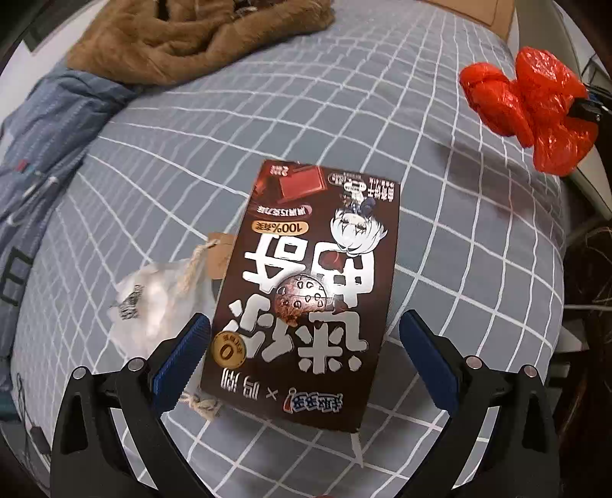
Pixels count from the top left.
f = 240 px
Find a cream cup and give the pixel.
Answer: No cream cup in view, so I can't say.
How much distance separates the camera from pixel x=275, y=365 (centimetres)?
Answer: 11 cm
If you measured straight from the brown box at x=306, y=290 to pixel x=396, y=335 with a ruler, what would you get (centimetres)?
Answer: 8 cm
